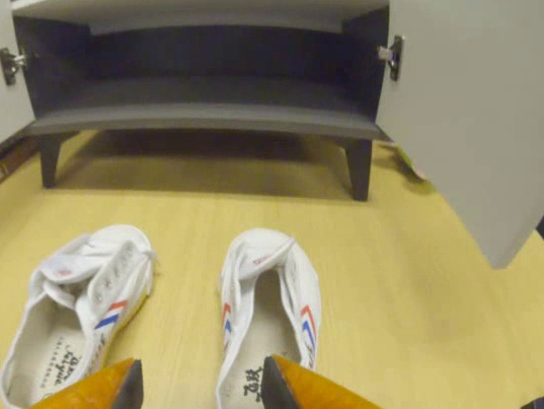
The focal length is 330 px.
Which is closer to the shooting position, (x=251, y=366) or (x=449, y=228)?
(x=251, y=366)

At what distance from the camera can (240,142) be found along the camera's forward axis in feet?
1.890

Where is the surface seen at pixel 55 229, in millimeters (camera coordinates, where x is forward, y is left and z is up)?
(336, 264, -31)

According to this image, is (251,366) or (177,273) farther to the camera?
(177,273)

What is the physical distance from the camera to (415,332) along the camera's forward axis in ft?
0.907

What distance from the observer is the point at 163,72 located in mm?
564

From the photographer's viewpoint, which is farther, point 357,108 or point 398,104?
point 357,108

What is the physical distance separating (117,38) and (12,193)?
39.1 cm

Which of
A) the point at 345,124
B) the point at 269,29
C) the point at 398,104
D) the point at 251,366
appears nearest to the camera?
the point at 251,366

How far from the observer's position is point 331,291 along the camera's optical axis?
12.20 inches

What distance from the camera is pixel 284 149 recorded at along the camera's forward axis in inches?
22.32

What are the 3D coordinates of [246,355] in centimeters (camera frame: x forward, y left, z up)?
(22.1, 1.4, -12.8)

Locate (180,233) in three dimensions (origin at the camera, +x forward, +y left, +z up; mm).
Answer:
(357, 103, -37)

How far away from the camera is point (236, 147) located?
21.91 inches

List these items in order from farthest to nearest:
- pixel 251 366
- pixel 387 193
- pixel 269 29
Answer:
pixel 269 29
pixel 387 193
pixel 251 366

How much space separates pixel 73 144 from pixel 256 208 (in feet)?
1.343

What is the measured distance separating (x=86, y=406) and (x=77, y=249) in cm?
19.1

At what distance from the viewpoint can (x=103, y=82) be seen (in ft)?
1.670

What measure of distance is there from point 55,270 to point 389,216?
40.0 centimetres

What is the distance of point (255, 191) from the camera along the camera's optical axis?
44.8 centimetres

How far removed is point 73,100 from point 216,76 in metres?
0.254

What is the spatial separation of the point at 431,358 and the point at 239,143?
18.73 inches

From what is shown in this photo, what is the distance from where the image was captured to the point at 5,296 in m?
0.238
